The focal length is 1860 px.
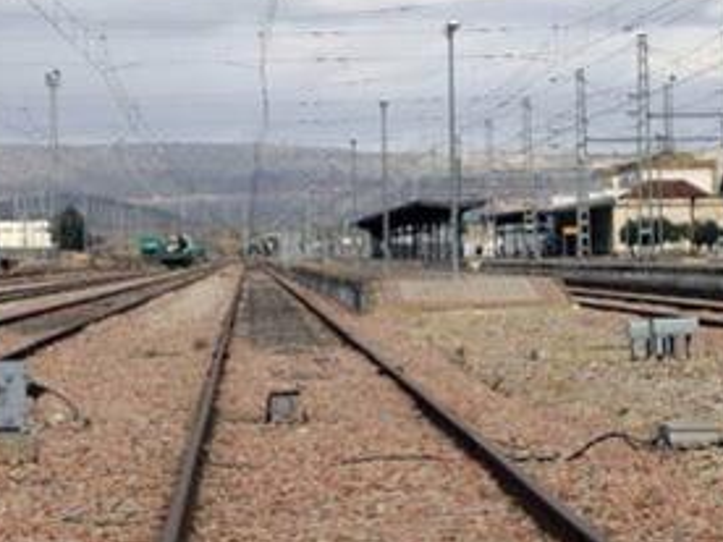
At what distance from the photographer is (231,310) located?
5281 centimetres

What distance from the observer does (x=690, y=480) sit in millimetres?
14454

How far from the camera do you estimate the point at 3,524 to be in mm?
12336

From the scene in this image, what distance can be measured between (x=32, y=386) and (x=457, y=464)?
16.8ft

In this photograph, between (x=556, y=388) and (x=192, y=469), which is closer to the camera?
(x=192, y=469)

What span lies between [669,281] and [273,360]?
43.1 meters

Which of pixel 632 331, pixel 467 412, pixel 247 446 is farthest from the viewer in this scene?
pixel 632 331

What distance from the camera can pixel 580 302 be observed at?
5527 centimetres

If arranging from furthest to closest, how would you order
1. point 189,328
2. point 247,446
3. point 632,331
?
point 189,328 → point 632,331 → point 247,446

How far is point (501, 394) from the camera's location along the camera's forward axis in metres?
23.6

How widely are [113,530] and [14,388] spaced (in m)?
4.22

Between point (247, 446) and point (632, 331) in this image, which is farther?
point (632, 331)

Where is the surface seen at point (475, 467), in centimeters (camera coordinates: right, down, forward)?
(93, 161, 1528)

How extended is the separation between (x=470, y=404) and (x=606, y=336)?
14838mm

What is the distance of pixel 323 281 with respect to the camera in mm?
69867

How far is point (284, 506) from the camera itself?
43.2ft

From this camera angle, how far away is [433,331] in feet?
131

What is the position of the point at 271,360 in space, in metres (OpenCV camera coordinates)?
(-1.47, 1.45, 30.35)

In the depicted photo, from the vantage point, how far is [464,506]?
42.9ft

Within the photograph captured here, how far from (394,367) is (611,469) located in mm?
11733

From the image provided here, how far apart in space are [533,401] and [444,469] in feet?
24.2

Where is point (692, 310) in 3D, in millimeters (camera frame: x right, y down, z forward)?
(8415, 998, 47538)

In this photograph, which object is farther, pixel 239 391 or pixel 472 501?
pixel 239 391
